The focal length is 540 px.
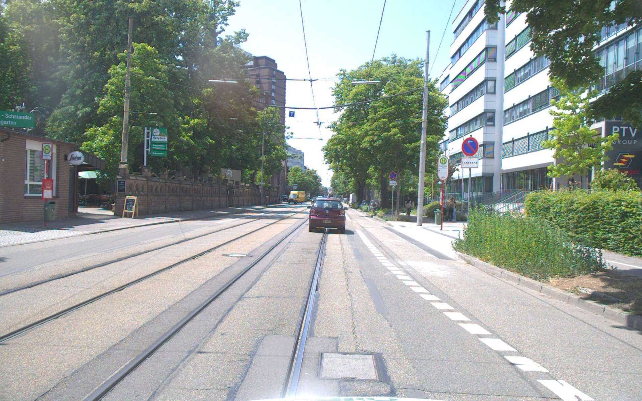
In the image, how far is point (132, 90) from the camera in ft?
116

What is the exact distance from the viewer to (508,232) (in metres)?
13.3

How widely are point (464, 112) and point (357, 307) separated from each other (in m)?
58.2

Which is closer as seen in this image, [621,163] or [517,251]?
[517,251]

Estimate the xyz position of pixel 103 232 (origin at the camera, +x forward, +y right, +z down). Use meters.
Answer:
(20.67, -8.55, 1.28)

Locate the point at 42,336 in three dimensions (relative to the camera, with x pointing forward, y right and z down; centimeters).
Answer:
(561, -295, 138)

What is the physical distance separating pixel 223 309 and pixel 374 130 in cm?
3330

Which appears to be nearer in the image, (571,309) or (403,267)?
(571,309)

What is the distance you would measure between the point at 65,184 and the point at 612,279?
75.8 feet

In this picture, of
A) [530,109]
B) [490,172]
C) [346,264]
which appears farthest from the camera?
[490,172]

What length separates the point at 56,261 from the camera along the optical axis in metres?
11.6

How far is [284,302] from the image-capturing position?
7.73m

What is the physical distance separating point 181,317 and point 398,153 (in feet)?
112

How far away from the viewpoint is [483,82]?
181 feet

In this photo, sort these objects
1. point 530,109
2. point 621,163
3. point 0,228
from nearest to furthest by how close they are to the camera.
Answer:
point 0,228
point 621,163
point 530,109

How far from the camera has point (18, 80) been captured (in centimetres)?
6011

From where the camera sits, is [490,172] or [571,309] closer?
[571,309]

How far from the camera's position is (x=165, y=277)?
32.1ft

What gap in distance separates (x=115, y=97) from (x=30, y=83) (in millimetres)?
25190

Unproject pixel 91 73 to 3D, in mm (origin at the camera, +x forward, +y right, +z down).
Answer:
(40845, -17797, -8910)

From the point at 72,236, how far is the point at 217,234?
512 centimetres

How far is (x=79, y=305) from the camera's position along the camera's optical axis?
7.27m

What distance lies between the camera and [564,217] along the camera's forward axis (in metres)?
20.0
